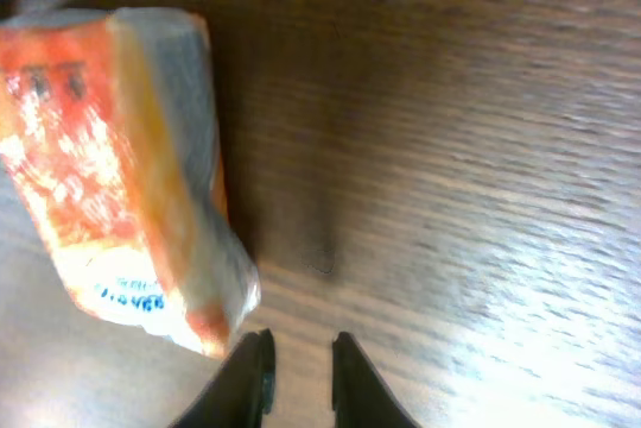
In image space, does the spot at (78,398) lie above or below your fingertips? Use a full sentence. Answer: The spot at (78,398) appears below the fingertips in the frame.
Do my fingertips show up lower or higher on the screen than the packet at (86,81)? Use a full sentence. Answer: In the picture, the fingertips appear lower than the packet at (86,81).
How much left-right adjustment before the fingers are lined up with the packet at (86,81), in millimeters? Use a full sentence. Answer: For the fingers to line up with the packet at (86,81), the hand should shift 32 mm left.
